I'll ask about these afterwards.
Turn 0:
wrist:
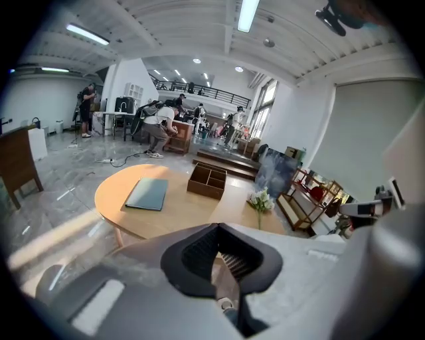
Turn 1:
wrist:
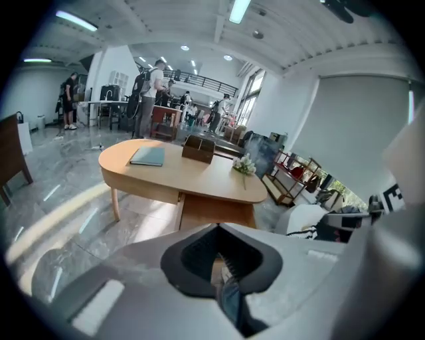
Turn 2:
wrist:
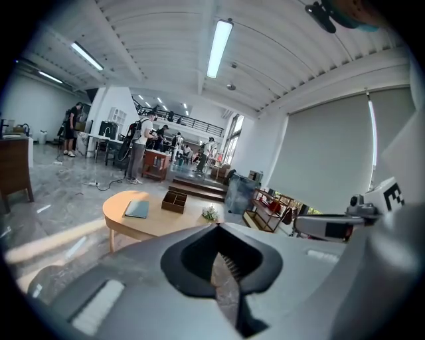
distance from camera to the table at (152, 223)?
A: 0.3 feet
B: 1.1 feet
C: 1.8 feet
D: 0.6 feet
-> C
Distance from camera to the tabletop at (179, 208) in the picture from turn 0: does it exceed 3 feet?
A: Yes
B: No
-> B
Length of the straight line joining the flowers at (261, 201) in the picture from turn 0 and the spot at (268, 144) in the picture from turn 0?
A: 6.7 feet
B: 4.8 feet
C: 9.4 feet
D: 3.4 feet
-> C
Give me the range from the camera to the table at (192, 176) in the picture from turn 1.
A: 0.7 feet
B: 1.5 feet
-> B
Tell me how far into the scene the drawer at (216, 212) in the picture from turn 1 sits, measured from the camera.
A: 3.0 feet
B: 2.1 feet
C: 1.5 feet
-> C
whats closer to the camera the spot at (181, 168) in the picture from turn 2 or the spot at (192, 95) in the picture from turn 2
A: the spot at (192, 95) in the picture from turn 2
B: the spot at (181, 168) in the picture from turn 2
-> A
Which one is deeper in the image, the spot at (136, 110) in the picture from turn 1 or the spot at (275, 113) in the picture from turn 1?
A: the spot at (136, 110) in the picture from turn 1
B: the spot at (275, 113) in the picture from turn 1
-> B
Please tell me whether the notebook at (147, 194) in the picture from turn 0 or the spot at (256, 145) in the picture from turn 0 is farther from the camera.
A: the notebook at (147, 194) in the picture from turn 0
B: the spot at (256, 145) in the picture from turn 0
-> B
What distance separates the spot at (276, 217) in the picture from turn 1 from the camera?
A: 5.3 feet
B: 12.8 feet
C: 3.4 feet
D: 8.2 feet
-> C
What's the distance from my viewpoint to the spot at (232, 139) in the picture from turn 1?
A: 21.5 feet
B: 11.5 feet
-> B
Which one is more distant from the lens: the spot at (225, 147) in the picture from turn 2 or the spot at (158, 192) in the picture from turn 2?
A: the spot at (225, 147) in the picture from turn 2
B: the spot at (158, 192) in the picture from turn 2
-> A
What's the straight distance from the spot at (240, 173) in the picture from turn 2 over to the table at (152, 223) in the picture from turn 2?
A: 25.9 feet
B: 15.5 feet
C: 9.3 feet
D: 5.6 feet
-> C
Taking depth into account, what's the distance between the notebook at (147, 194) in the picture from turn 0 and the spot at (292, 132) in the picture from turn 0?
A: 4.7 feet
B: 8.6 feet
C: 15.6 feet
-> B
